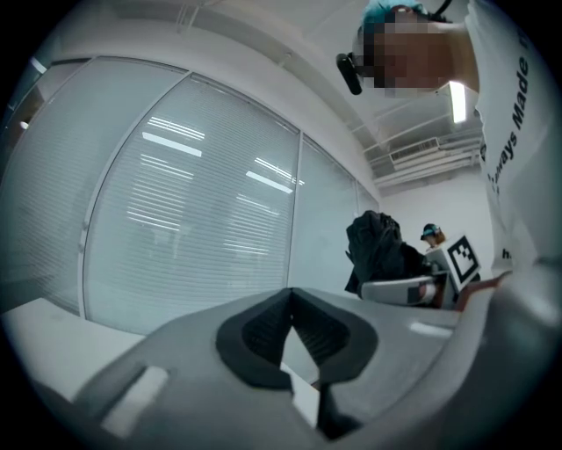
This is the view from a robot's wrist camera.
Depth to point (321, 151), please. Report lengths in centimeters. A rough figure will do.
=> Around 143 centimeters.
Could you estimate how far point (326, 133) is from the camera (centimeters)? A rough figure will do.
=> Roughly 158 centimeters from the viewpoint.
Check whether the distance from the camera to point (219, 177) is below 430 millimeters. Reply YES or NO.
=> NO.
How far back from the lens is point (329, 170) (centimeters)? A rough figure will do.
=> Point (329, 170) sits about 146 centimeters away.
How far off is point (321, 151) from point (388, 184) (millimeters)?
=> It's about 2116 millimeters.
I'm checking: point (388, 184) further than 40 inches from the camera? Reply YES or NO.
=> YES.
